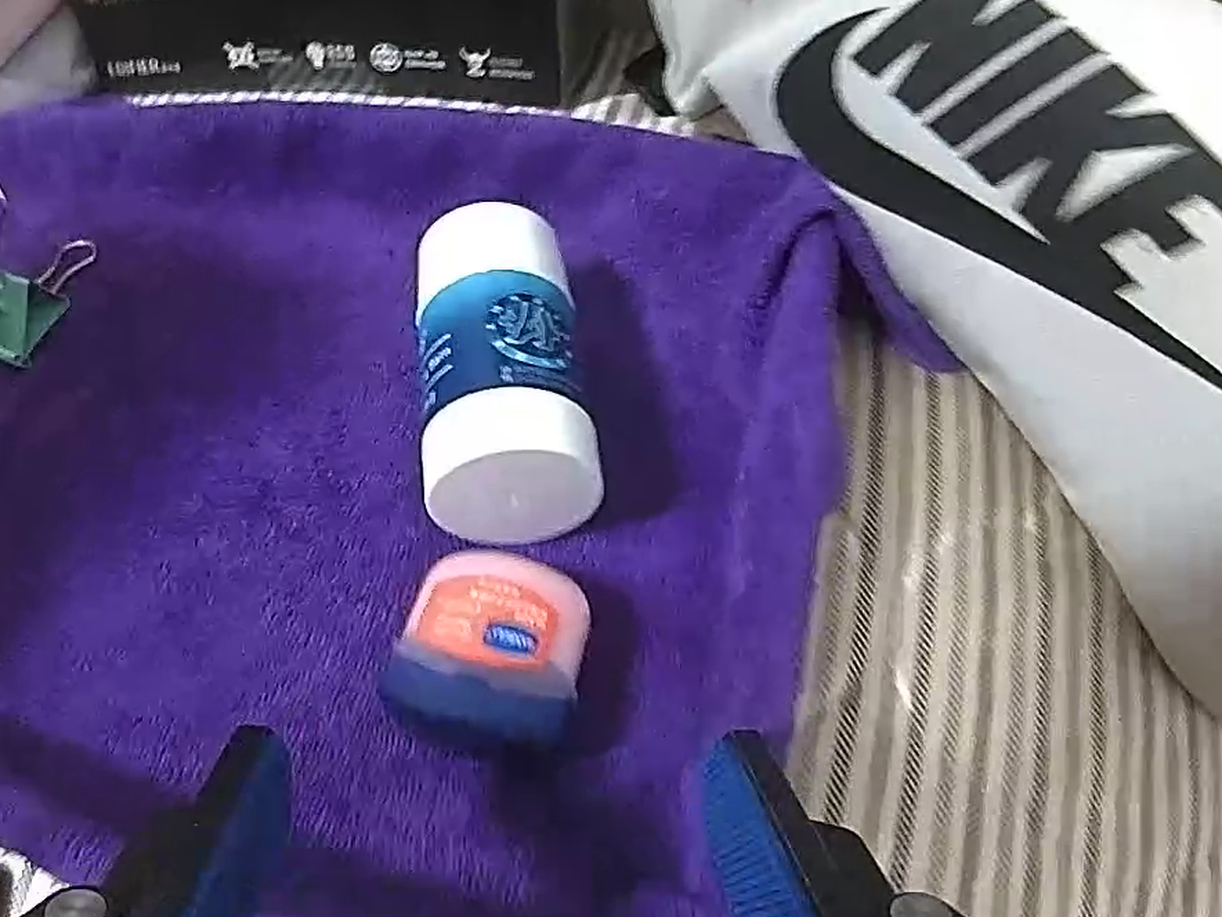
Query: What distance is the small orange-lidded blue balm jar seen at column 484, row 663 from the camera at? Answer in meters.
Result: 0.148 m.
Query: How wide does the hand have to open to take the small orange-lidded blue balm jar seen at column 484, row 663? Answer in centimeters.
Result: 3.3 cm.
